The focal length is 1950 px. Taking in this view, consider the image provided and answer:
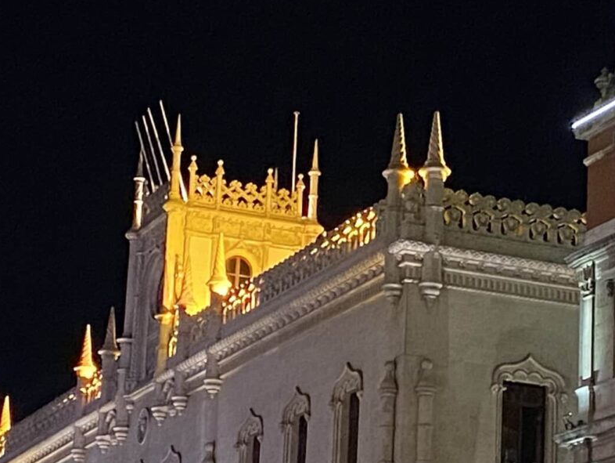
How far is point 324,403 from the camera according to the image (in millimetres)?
47567

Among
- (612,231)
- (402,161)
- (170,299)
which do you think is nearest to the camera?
(612,231)

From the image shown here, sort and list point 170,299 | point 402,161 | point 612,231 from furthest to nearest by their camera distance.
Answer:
1. point 170,299
2. point 402,161
3. point 612,231

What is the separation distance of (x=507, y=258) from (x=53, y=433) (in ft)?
85.0

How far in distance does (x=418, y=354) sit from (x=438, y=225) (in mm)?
3088

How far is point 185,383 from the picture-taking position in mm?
55615

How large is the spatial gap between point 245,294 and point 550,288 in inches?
390

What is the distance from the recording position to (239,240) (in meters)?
60.6

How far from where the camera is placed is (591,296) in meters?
38.7

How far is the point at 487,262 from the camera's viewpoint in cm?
4570

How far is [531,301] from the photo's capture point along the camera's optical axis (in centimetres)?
4625

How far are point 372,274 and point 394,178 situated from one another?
2.35m

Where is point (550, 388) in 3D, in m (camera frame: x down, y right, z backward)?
(3.70, 5.72, -45.92)

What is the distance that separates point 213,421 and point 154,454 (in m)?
4.71

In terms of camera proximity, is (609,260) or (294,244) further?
(294,244)

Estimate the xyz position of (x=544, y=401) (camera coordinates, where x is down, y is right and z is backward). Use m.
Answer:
(4.00, 5.58, -45.98)

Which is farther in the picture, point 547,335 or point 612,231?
point 547,335

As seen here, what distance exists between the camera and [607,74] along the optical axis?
39619mm

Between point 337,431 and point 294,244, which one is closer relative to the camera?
point 337,431

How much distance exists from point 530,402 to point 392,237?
5.15 m

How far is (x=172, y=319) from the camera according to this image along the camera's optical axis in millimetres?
58128

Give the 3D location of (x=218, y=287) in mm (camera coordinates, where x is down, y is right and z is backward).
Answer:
(1556, -2487, -54722)

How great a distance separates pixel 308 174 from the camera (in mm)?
65139
